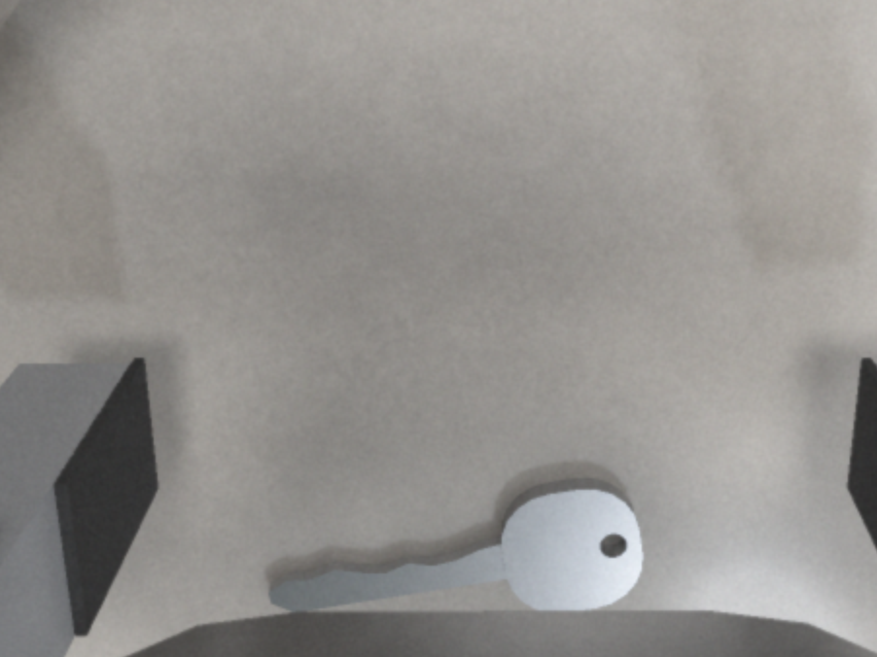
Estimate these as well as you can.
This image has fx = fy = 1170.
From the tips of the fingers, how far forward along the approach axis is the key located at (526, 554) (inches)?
0.6 inches

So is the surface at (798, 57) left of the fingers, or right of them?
Right

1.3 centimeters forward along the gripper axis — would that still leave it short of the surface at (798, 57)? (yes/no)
Yes

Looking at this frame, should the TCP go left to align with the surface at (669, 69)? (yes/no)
No

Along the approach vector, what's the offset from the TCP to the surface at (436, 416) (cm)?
2.0 centimeters

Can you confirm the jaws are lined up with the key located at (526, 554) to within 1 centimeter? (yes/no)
No

